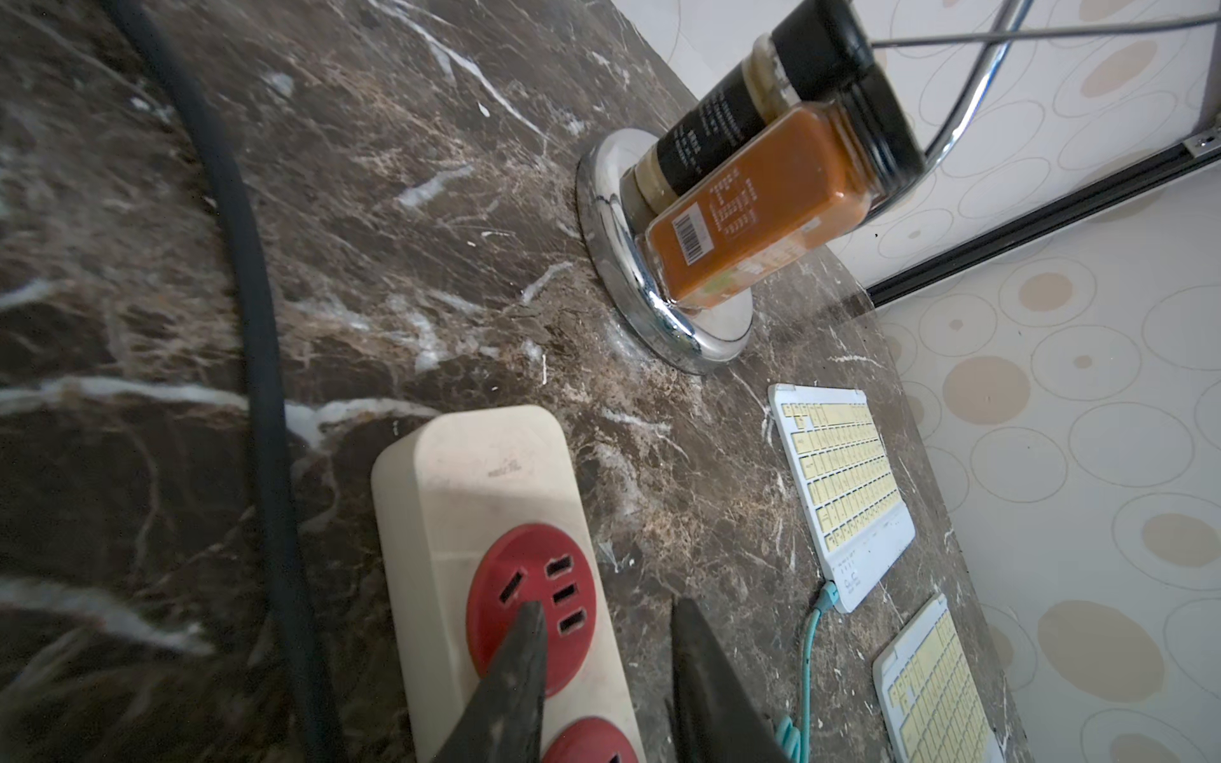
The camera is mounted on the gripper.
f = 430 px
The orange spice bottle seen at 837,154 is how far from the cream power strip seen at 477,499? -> Just about 16.5 cm.
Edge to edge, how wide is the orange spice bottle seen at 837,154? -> roughly 4.8 cm
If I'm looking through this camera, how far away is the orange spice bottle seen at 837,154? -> I'd estimate 15.6 cm.
